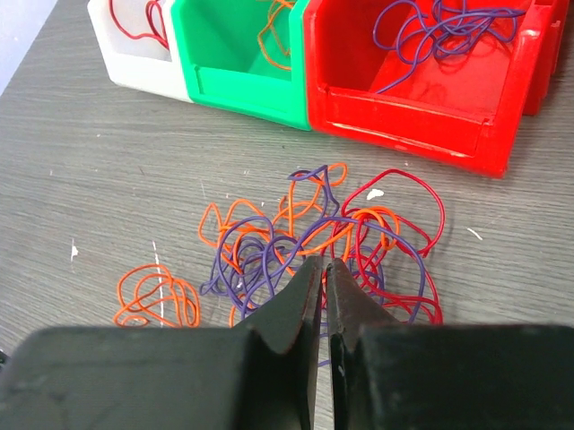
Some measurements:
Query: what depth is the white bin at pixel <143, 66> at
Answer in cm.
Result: 32.9 centimeters.
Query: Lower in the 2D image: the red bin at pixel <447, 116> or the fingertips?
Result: The fingertips.
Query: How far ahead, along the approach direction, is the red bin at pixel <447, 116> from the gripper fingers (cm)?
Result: 8.0 centimeters.
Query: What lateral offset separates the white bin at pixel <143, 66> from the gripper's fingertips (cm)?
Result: Left 15.6 centimeters.
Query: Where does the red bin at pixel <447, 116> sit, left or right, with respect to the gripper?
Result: Right.
